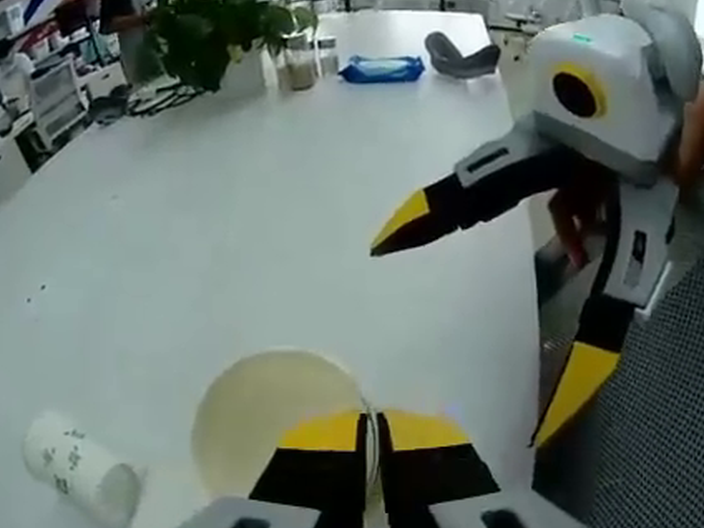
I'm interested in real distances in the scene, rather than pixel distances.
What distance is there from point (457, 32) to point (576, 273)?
1134 millimetres

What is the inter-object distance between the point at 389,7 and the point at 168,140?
3.209 meters

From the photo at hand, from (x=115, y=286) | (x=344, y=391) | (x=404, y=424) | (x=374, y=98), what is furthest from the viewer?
(x=374, y=98)

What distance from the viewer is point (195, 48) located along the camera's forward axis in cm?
54.8

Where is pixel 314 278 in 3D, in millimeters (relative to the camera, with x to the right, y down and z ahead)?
(-35, 13, 327)

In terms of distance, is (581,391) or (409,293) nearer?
(581,391)

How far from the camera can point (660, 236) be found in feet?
0.391

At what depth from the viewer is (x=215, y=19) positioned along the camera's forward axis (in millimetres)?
514

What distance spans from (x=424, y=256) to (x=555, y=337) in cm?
14.6

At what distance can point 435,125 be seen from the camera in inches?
20.10

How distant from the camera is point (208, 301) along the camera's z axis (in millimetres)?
321

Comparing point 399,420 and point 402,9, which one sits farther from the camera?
point 402,9

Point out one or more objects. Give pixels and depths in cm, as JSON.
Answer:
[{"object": "blue pack", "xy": [381, 65], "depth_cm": 66.5}, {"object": "potted plant", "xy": [220, 25], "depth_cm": 52.5}]

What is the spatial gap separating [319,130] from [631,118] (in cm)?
49.1

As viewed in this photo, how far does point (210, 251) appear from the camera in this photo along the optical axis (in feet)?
1.207

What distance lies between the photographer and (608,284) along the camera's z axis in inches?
5.18

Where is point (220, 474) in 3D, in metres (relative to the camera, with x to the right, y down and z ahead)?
(-0.048, 0.075, 0.103)

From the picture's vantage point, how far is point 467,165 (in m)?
0.196
